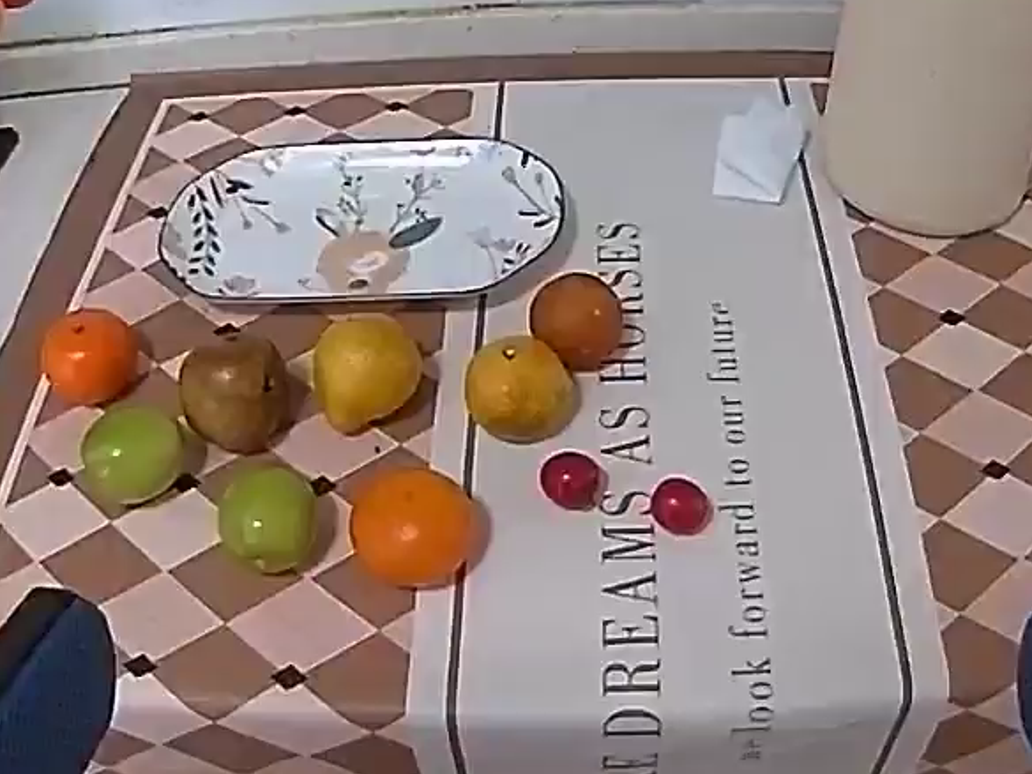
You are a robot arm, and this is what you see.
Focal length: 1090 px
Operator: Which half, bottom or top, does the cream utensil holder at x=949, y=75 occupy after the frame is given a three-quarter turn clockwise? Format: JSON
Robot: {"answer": "top"}
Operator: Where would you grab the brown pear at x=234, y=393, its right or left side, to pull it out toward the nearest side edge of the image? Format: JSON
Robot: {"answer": "left"}
